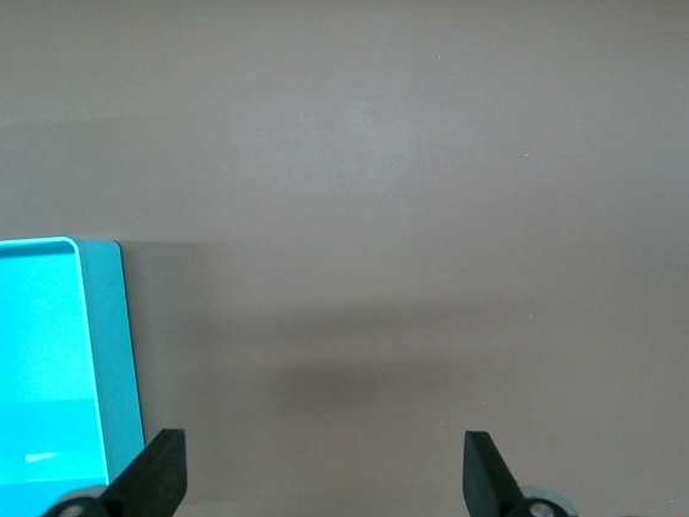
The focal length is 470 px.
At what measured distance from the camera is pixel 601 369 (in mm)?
559

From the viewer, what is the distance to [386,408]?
1.874 ft

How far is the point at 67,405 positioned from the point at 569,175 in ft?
2.127

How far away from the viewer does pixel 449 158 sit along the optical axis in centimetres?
53.2

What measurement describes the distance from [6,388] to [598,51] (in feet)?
2.590

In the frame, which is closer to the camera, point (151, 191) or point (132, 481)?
point (132, 481)

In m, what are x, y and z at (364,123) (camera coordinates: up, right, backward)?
(0.152, 0.023, -0.530)

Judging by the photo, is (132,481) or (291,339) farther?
(291,339)

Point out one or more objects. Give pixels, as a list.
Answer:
- tray (107,329)

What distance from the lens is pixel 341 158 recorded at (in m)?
0.534

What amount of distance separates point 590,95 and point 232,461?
607 mm

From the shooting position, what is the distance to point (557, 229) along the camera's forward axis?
53.8cm

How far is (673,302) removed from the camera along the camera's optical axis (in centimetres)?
54.5

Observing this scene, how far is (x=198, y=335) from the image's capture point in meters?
0.563

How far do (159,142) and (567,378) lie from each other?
554 mm

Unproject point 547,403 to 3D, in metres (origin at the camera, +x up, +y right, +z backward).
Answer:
(-0.178, 0.249, -0.565)

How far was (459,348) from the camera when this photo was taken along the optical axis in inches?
22.02
